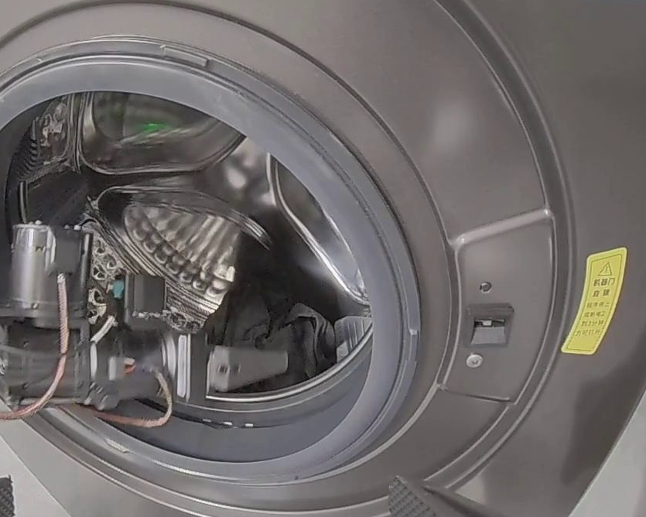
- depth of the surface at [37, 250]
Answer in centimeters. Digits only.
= 20.6
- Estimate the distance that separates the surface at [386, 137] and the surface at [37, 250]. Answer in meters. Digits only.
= 0.210
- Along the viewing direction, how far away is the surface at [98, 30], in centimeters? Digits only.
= 14.0
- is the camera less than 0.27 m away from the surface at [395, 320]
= Yep.
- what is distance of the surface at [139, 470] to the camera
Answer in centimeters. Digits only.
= 33.0
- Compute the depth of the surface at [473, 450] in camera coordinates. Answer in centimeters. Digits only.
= 23.5
